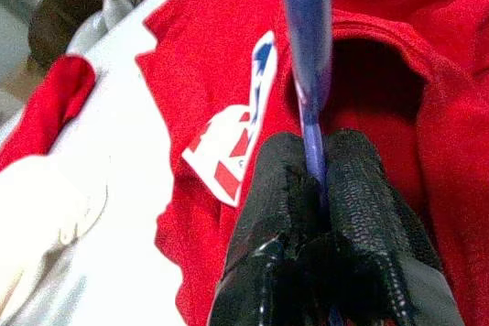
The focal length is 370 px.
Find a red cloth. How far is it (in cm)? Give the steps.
Pixel: (57, 101)
Edges: (16, 160), (85, 60)
Apparent size = √((85 - 16)² + (160 - 60)²) = 121 px
Physical size ≈ 16.2 cm
Distance from the camera = focal length · physical size / apparent size = 370 · 16.2 / 121 = 49.5 cm
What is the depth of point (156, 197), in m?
0.291
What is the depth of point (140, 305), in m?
0.233
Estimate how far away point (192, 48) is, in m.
0.351
